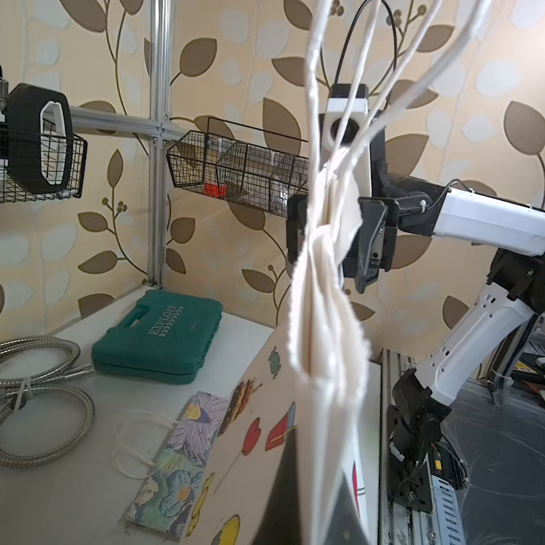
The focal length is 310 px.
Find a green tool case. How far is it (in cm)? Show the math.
Location: (156, 347)
Endpoints: (112, 327), (209, 346)
Span in the image = √((209 − 112)² + (346 − 327)²) = 99 px
Physical span ≈ 19.2 cm
Depth = focal length × physical span / span in the image = 310 × 19.2 / 99 = 60.1 cm
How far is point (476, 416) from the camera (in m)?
0.70
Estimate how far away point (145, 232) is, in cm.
87.2
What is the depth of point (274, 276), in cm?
88.2
